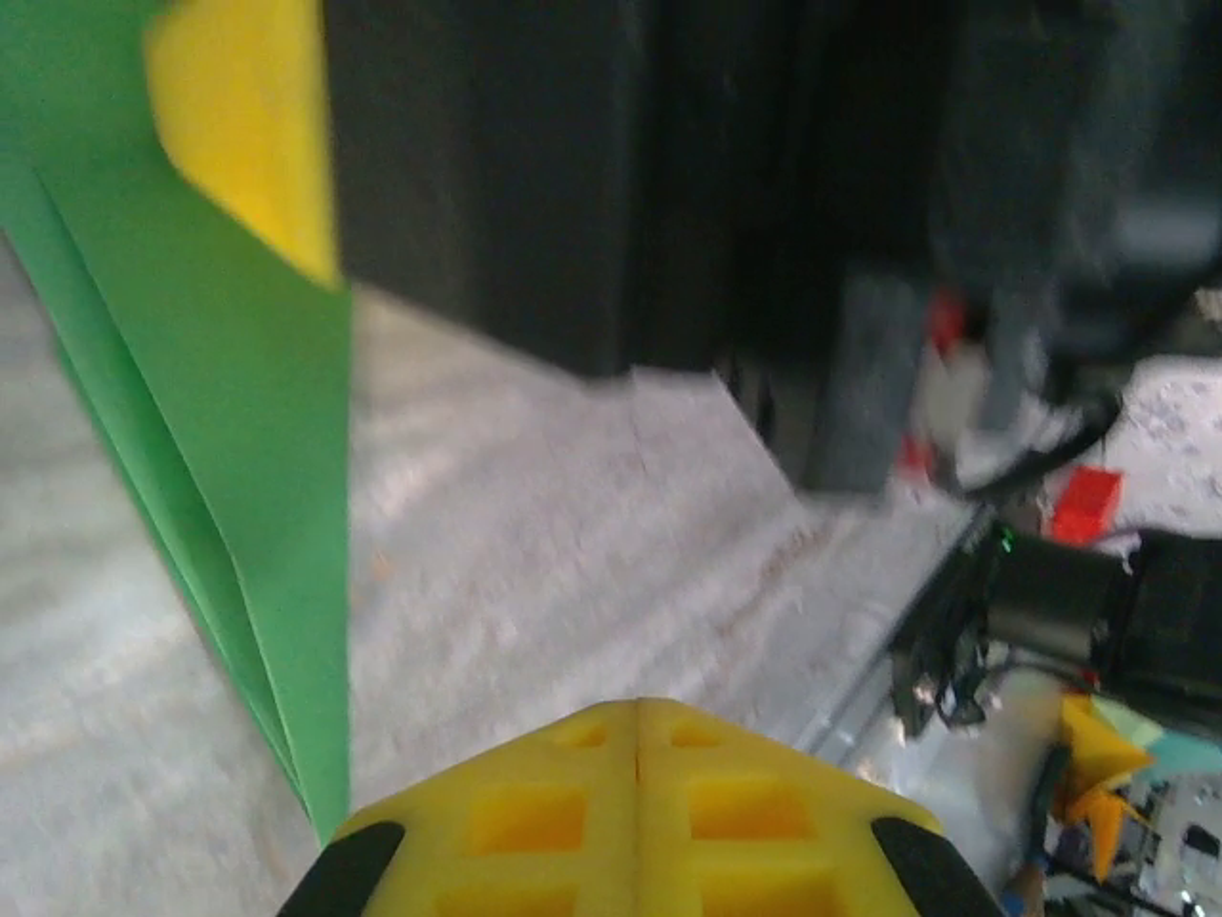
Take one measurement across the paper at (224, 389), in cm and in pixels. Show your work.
Actual size: about 4.0 cm
Edges: (110, 448), (349, 325)
Apparent size = sqrt((349 - 110)^2 + (448 - 325)^2) = 269 px
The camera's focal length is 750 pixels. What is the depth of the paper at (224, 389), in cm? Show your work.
Distance from the camera = focal length * actual size / apparent size = 750 * 4.0 / 269 = 11.2 cm
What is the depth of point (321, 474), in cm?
12.8
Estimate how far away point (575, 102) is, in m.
0.074
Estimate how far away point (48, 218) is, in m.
0.094
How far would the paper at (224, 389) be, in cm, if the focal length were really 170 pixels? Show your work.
Distance from the camera = focal length * actual size / apparent size = 170 * 4.0 / 269 = 2.5 cm
